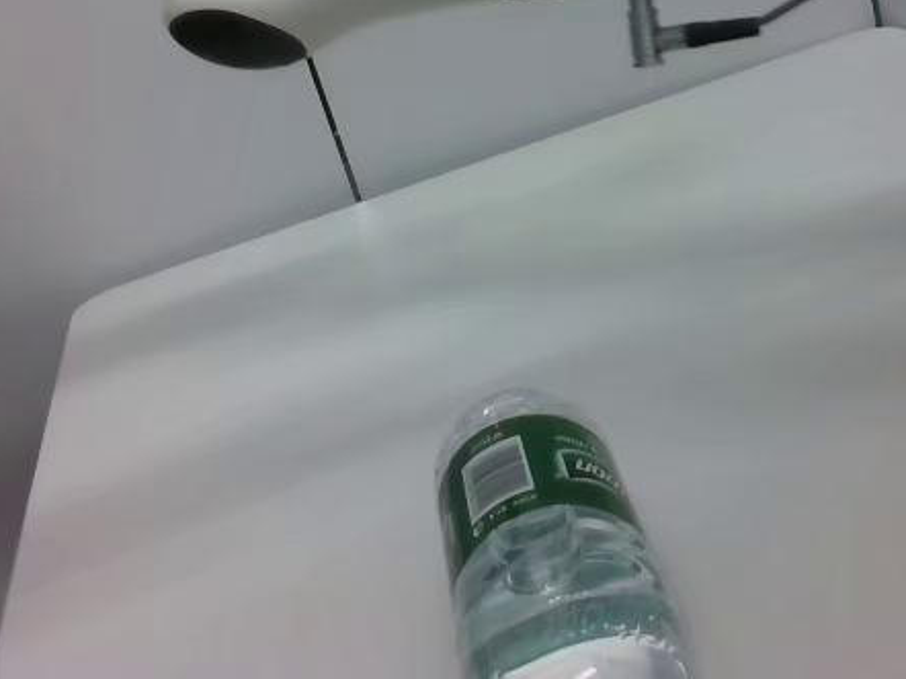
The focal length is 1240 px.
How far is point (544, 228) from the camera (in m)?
0.72
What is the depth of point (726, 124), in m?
0.80
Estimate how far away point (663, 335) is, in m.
0.56
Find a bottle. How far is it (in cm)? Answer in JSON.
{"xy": [558, 591], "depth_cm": 32.4}
